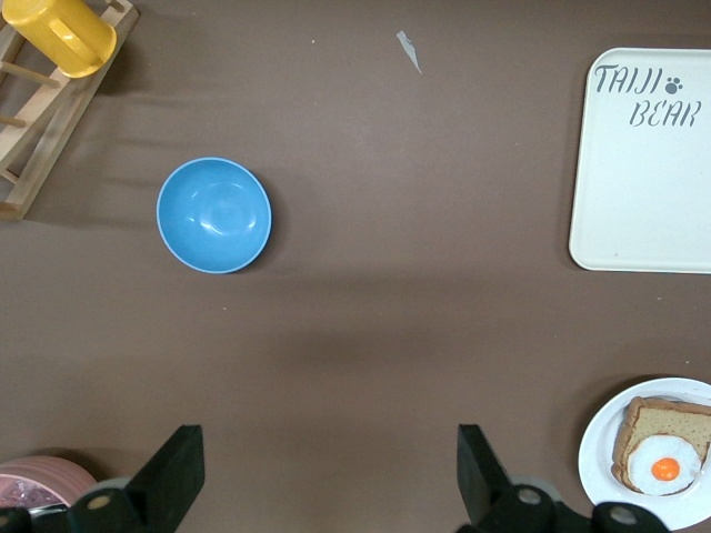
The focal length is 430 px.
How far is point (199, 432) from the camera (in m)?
0.153
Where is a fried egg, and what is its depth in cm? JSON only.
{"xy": [664, 463], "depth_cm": 55.4}
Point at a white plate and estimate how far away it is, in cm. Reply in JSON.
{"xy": [642, 185], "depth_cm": 52.3}
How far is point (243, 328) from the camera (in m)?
0.571
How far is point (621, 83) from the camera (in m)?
0.502
